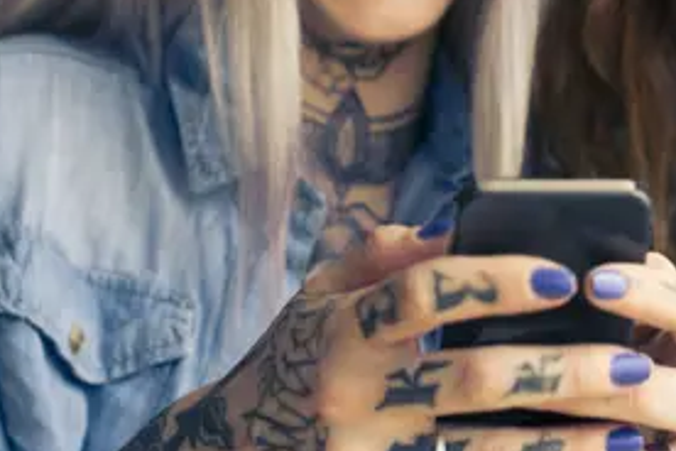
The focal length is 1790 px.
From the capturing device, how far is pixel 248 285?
1.17 metres

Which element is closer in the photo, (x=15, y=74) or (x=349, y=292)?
(x=349, y=292)

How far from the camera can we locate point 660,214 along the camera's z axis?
122 cm

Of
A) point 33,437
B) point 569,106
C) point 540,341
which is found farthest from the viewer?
point 569,106

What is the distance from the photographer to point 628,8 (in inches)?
50.4

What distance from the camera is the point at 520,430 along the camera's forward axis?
2.58ft

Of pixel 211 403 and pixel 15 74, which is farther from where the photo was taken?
pixel 15 74

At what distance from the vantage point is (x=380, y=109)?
4.08 ft

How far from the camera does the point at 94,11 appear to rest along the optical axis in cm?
121

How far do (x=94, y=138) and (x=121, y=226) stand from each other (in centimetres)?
6

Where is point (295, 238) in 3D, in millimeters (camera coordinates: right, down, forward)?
(-28, 9, 1200)

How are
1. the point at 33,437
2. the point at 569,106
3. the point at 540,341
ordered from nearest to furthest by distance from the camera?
the point at 540,341, the point at 33,437, the point at 569,106

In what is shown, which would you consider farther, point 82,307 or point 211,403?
point 82,307

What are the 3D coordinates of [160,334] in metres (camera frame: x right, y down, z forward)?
(-0.11, 0.07, 1.13)

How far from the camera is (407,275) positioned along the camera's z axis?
2.46 ft

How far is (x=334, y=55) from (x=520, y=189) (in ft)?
1.66

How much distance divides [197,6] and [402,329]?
0.50m

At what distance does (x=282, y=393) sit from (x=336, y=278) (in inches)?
2.6

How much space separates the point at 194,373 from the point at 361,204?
0.18 meters

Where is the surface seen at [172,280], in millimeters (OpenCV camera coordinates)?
(-105, 35, 1151)

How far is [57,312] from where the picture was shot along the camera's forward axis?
1088 millimetres

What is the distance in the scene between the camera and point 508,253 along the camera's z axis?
2.49 ft

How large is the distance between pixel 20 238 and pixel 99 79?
14 cm
